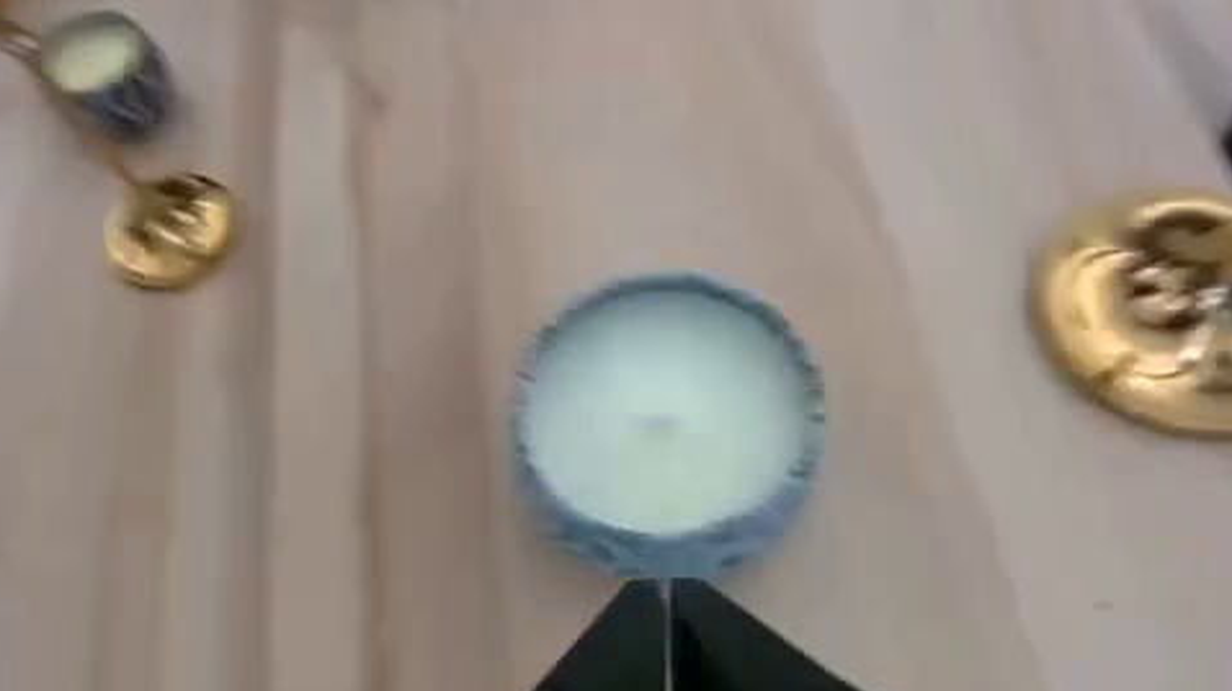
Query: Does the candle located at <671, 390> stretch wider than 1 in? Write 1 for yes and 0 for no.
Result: 1
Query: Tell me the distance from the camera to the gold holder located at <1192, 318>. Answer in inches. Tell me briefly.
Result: Looks like 7.1 in.
